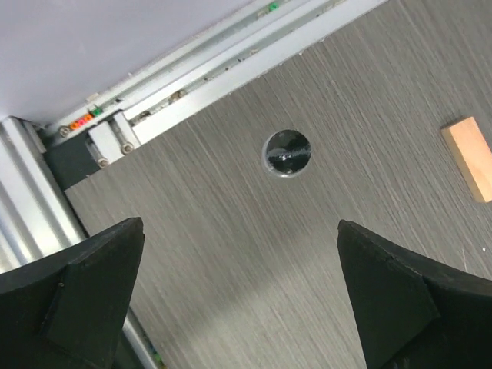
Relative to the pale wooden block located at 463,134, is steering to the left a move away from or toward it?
away from

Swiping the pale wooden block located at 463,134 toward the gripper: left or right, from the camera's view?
left

